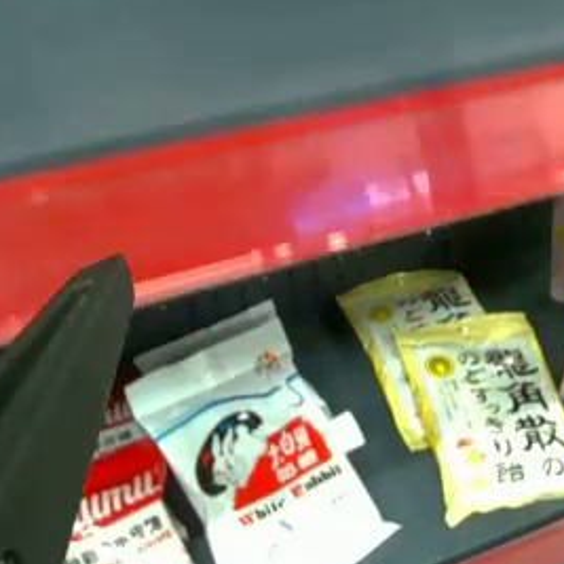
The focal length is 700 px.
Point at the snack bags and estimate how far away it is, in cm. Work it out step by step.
Position in the image: (493, 408)
Endpoints: (426, 431), (559, 395)
Size in the image = √((559 − 426)² + (431 − 395)²) = 138 px
True size ≈ 12.4 cm
Depth = focal length × true size ÷ size in the image = 700 × 12.4 ÷ 138 = 62.9 cm
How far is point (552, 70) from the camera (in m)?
0.216
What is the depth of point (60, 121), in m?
0.195
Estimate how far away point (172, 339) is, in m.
0.631
